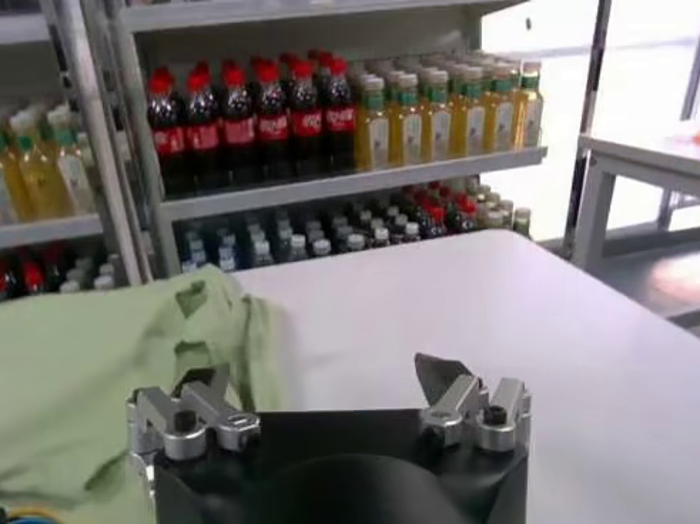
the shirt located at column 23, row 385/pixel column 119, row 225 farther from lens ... pixel column 119, row 225
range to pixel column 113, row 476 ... 251 millimeters
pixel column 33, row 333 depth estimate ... 379 millimeters
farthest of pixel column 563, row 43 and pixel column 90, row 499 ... pixel column 563, row 43
